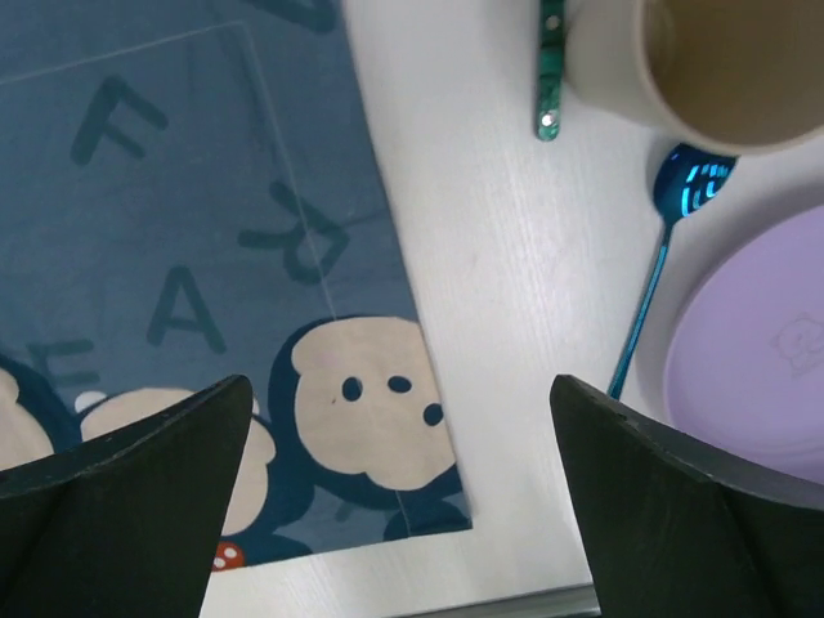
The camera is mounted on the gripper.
For horizontal centring in the image, the beige cup at (x=725, y=74) has to move to the left.
Side of the dark glossy spoon at (x=693, y=174) the gripper is on (as seen in the image): left
The answer for where the dark glossy spoon at (x=693, y=174) is vertically in the image relative to the beige cup at (x=725, y=74) is down.
